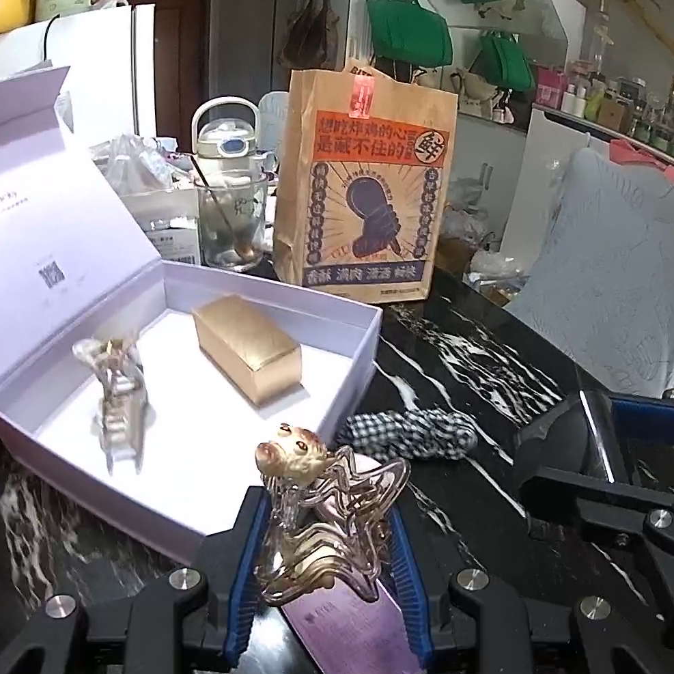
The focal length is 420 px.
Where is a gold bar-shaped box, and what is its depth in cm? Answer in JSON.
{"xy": [248, 355], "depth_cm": 30.0}
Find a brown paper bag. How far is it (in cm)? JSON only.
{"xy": [366, 188], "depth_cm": 35.3}
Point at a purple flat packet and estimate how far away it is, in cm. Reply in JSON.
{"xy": [360, 640], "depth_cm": 17.5}
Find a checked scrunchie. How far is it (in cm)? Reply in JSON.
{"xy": [414, 434], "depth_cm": 27.7}
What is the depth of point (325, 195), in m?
0.344
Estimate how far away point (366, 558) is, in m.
0.104
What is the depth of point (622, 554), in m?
0.231
